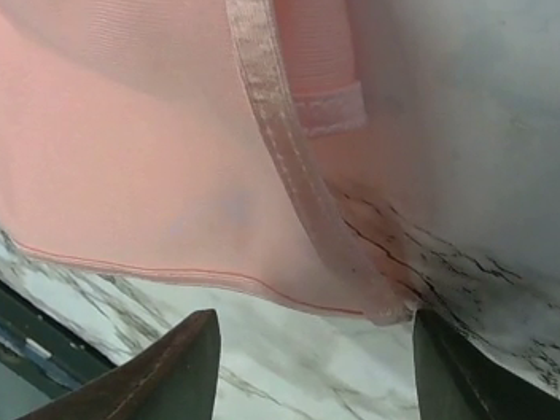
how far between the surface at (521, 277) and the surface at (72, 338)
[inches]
~10.2in
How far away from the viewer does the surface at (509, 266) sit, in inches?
~4.7in
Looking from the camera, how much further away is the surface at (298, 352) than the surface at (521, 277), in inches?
~2.9in
